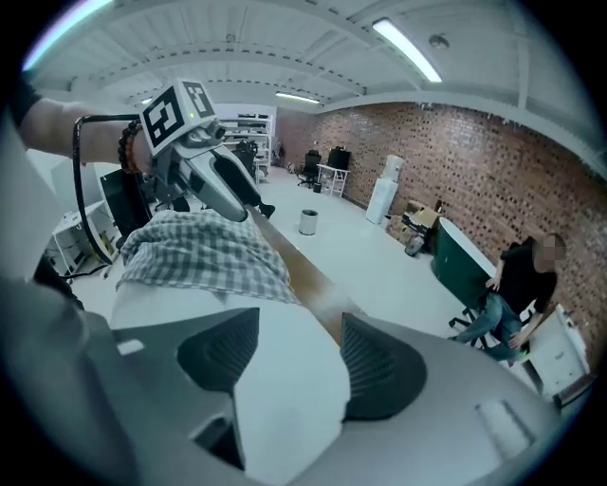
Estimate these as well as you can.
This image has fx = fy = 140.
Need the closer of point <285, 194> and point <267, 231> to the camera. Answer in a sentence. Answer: Point <267, 231> is closer.
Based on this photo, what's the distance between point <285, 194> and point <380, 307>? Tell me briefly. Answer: Estimated: 3.37 m.
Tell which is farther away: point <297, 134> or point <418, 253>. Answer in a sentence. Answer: Point <297, 134> lies farther out.
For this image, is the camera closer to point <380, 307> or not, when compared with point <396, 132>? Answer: Yes
